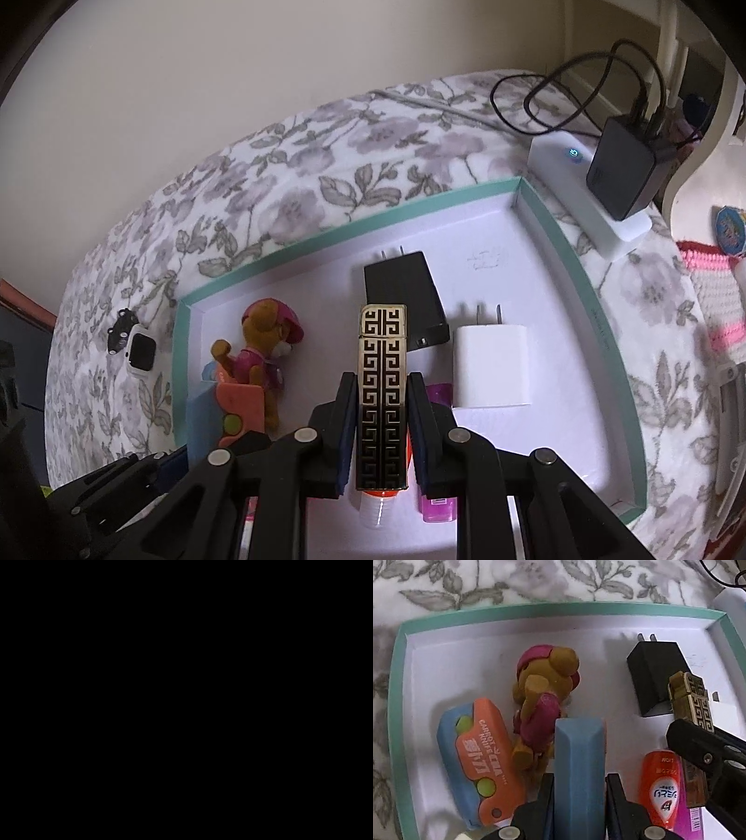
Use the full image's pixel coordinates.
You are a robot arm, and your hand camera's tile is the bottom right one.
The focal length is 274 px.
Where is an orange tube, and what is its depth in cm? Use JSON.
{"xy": [661, 789], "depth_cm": 16.1}
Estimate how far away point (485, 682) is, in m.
0.17
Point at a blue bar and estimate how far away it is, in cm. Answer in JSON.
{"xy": [580, 785], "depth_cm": 9.3}
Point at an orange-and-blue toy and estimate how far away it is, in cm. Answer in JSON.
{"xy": [479, 763], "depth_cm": 13.7}
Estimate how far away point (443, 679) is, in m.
0.17
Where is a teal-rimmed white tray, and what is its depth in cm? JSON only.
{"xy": [561, 609], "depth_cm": 18.4}
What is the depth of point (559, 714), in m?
0.14
